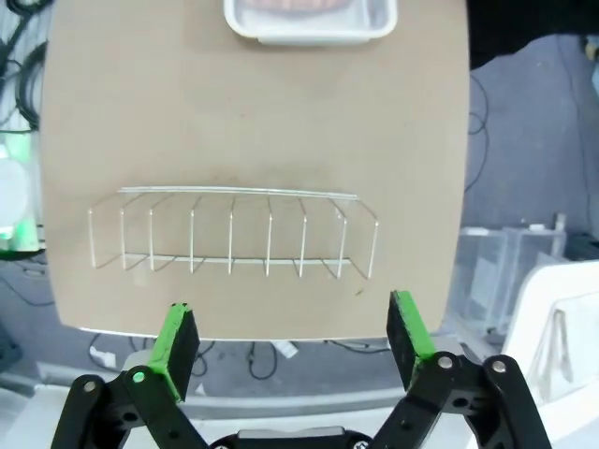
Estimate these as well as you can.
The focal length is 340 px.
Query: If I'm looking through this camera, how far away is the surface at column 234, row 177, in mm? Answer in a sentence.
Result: I'd say 407 millimeters.
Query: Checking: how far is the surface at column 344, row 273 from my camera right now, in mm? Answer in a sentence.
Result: I'd estimate 451 millimeters.
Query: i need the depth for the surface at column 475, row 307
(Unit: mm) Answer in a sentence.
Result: Its depth is about 1467 millimeters.
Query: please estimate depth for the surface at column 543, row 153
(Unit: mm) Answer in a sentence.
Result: The depth is 1399 millimeters.
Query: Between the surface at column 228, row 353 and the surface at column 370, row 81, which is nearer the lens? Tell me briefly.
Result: The surface at column 370, row 81, it seems.
